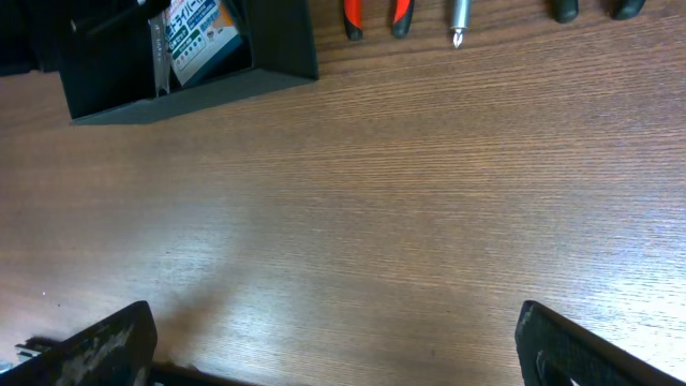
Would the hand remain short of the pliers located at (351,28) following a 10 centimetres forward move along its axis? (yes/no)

yes

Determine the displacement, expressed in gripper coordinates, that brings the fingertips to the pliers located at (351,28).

0.7 centimetres right / 7.5 centimetres up / 21.4 centimetres forward

